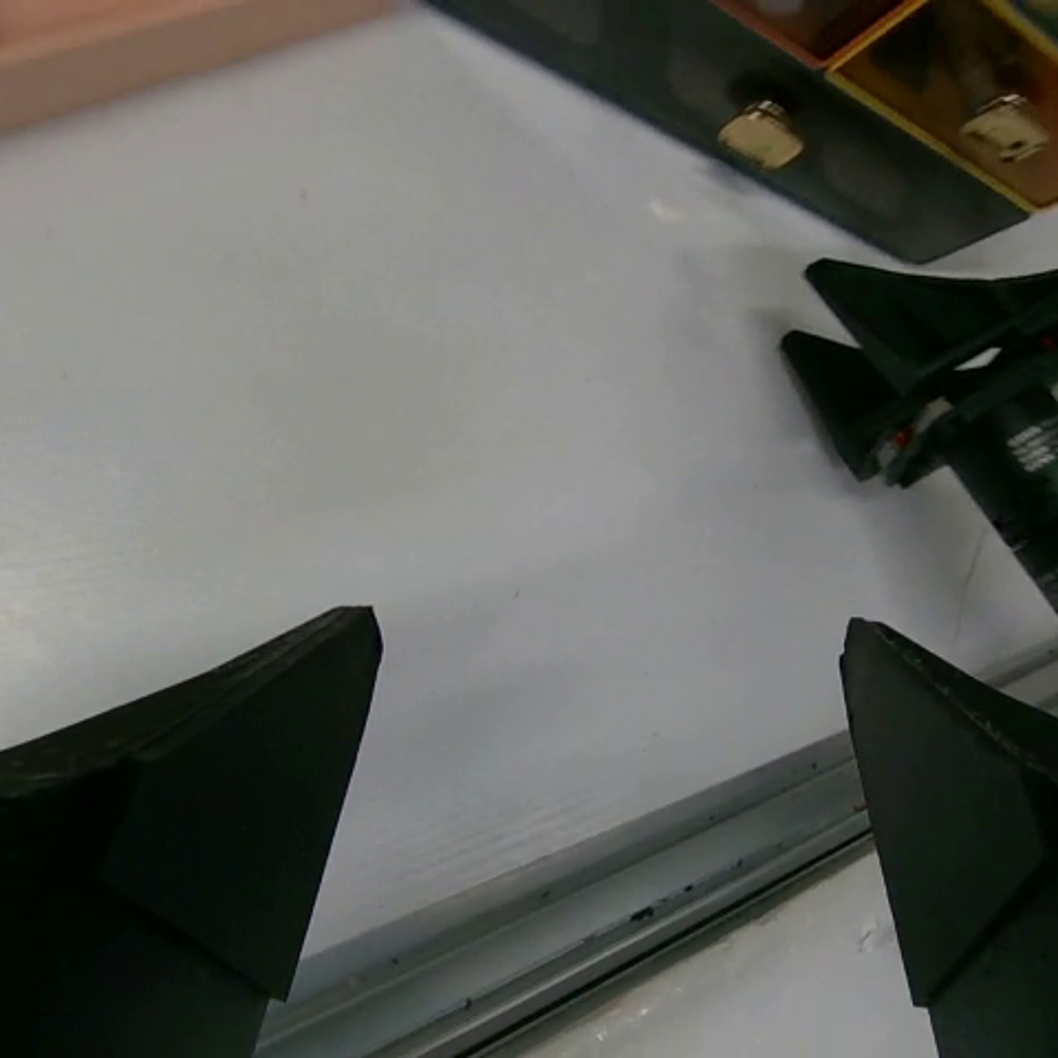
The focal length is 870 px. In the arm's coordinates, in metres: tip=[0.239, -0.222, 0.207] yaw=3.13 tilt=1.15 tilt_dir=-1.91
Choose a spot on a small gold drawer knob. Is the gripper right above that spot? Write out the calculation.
Small gold drawer knob: pixel (763, 133)
Going straight down, the gripper lands at: (302, 656)
Offset right in the picture ≈ 0.185 m
Offset up in the picture ≈ 0.252 m
Picture right, in the arm's axes = (cos(yaw), sin(yaw)) = (cos(3.13), sin(3.13)) = (-1.000, 0.012)
Picture up, in the arm's axes = (-sin(yaw), cos(yaw)) = (-0.012, -1.000)
Move = offset right * picture right + offset up * picture up = 0.185 * (-1.000, 0.012) + 0.252 * (-0.012, -1.000) = (-0.188, -0.250) m
New position = tip + move = (0.239, -0.222) + (-0.188, -0.250) = (0.051, -0.472) m
Length of the move = sqrt((-0.188)^2 + (-0.250)^2) = 0.313 m
Lined up (within 0.02 m)? 0.313 >= 0.02, so no
